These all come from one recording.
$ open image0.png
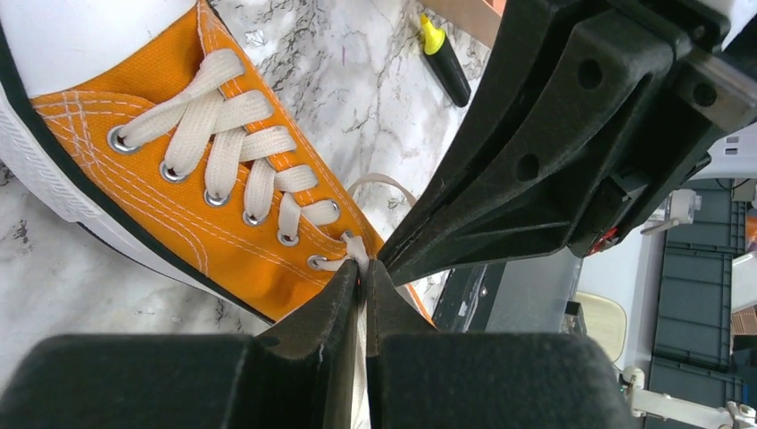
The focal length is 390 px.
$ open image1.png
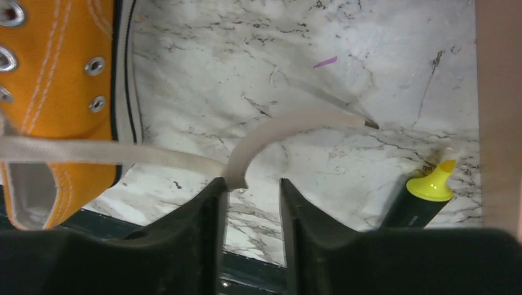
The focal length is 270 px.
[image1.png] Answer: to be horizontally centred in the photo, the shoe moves right.
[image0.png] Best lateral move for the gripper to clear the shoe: right.
